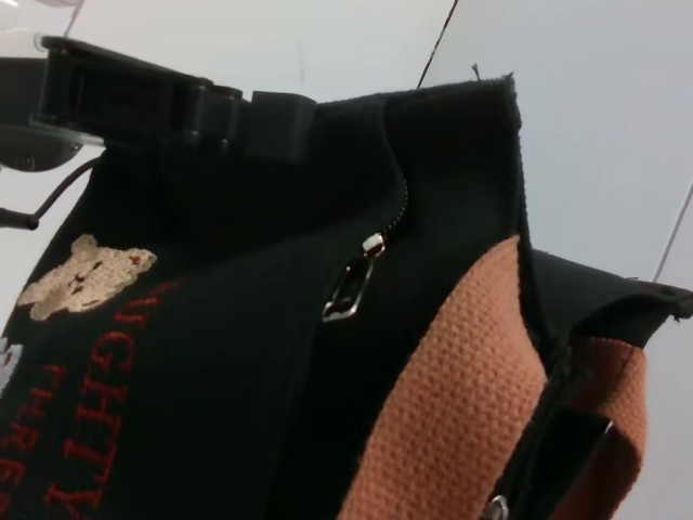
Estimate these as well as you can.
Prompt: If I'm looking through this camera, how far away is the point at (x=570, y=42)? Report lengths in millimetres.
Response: approx. 675 mm

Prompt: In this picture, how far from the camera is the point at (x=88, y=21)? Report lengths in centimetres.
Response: approx. 57.2 cm

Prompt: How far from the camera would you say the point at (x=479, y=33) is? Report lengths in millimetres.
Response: approx. 766 mm

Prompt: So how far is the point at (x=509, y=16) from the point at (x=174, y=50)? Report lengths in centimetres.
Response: approx. 37.2 cm

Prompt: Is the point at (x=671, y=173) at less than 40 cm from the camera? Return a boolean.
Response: false

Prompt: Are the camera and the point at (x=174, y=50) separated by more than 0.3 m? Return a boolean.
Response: true

